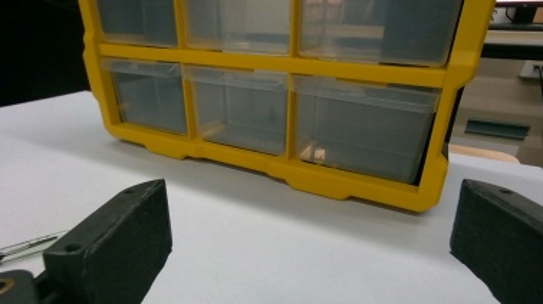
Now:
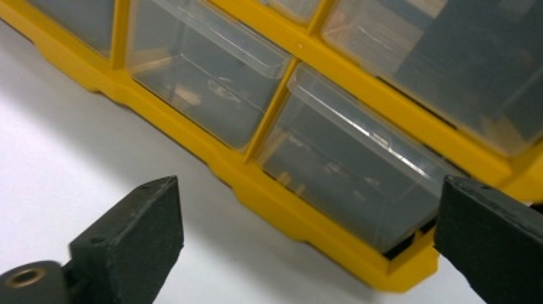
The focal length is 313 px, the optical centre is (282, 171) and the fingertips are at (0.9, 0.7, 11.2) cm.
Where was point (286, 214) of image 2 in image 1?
[330, 181]
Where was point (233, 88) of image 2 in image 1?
[267, 126]
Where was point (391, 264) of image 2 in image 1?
[419, 186]
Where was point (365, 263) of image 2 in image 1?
[398, 190]
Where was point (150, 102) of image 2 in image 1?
[217, 149]
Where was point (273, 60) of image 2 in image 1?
[277, 80]
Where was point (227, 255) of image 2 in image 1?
[298, 219]
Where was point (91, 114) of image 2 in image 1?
[185, 169]
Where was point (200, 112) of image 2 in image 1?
[249, 142]
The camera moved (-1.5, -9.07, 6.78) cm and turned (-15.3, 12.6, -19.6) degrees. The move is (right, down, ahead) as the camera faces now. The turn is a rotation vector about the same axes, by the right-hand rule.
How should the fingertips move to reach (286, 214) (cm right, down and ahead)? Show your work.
In image 1: (330, 181)
Lens distortion: small
Without the rotation = (330, 181) rotated by (15.3, -12.6, 19.6) degrees = (270, 102)
Shift in y = 102 − 214 = -112 px
Pixels from centre = 102 − 171 = -69 px
Depth = (focal length × move down − pixels from centre × move ahead) / shift = (313 × (-9.07) − (-69) × 6.78) / (-112) = (-2838.91 − (-467.82)) / (-112) = -2371.09 / (-112) = 21.2 cm
Right of the camera = (x − centre x) × depth / focal length = (286 − 282) × 21.2 / 313 = 0.3 cm
Down from the camera = (y − centre y) × depth / focal length = (214 − 171) × 21.2 / 313 = 2.9 cm
Offset = (right, down, depth) − fingertips = (0.3, 2.9, 21.2) − (0.9, 0.7, 11.2) = (-0.6, 2.2, 10.0) cm
Between the fingers? no
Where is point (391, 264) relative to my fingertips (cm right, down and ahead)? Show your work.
In image 1: (419, 186)
Lens distortion: small
Without the rotation = (419, 186) rotated by (15.3, -12.6, 19.6) degrees = (346, 136)
Shift in y = 136 − 264 = -128 px
Pixels from centre = 136 − 171 = -35 px
Depth = (focal length × move down − pixels from centre × move ahead) / shift = (313 × (-9.07) − (-35) × 6.78) / (-128) = (-2838.91 − (-237.3)) / (-128) = -2601.61 / (-128) = 20.3 cm
Right of the camera = (x − centre x) × depth / focal length = (391 − 282) × 20.3 / 313 = 7.1 cm
Down from the camera = (y − centre y) × depth / focal length = (264 − 171) × 20.3 / 313 = 6.0 cm
Offset = (right, down, depth) − fingertips = (7.1, 6.0, 20.3) − (0.9, 0.7, 11.2) = (6.2, 5.3, 9.1) cm
Between the fingers? no
